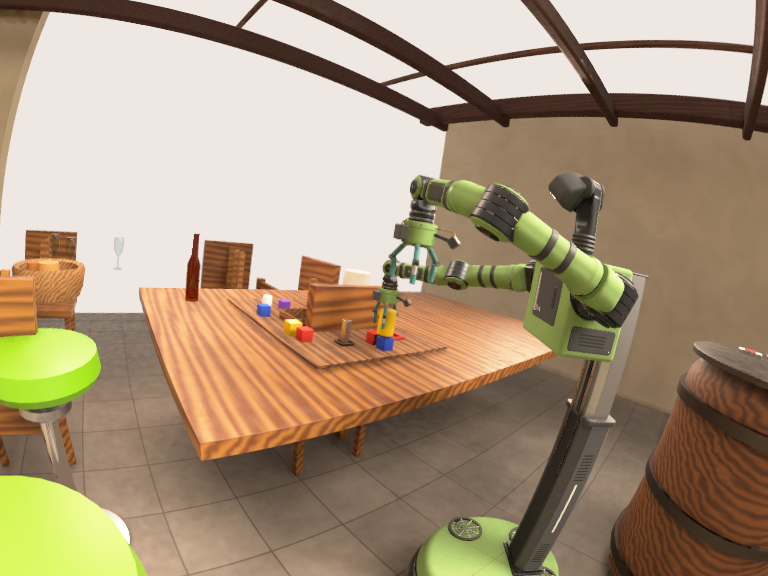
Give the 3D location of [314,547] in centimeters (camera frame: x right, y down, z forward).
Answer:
(-28.6, 106.6, 120.7)

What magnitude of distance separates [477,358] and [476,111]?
3.659 metres

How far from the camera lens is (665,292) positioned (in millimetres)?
3020

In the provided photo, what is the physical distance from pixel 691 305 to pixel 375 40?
394.9 cm

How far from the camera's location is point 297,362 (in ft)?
3.953

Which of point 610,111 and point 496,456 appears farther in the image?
point 610,111

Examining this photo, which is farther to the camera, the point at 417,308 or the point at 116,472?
the point at 417,308

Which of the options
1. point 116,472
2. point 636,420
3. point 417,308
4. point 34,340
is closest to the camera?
point 34,340

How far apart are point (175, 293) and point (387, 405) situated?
1443 mm

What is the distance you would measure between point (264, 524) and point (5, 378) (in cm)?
117.3

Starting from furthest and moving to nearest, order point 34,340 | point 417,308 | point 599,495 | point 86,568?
point 417,308
point 599,495
point 34,340
point 86,568

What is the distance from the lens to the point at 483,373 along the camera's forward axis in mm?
1381

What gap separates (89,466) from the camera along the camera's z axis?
1.213 metres

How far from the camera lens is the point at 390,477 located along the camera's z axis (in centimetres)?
179.0

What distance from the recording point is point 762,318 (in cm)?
217.0

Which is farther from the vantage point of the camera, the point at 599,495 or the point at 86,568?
the point at 599,495

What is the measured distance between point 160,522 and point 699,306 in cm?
454.9

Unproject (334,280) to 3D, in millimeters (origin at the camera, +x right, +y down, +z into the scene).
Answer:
(-332, -50, 2417)

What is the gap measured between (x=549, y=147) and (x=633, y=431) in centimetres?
339.9

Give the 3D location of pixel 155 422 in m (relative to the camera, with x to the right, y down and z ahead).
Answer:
(-1.373, 0.808, 1.776)

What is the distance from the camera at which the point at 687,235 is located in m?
2.823

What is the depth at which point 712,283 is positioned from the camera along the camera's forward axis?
2618mm

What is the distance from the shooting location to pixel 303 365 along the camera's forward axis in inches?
46.80
